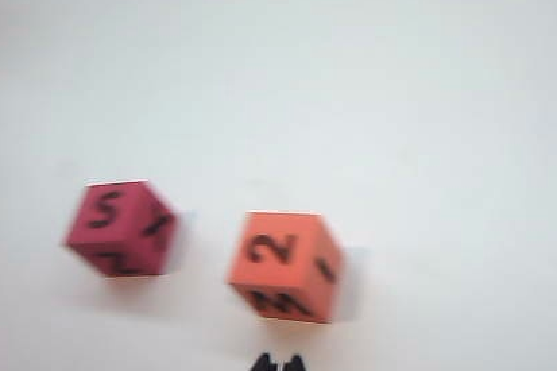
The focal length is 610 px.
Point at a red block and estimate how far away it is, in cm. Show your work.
Location: (123, 228)
Edges: (108, 275), (136, 181)
Apparent size = √((136 − 108)² + (275 − 181)²) = 98 px
Actual size ≈ 7.3 cm
Depth = focal length × actual size ÷ apparent size = 610 × 7.3 ÷ 98 = 45.4 cm
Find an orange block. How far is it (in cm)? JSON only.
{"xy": [287, 265], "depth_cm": 36.3}
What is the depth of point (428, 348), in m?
0.359
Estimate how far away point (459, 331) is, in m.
0.360
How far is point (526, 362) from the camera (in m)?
0.337
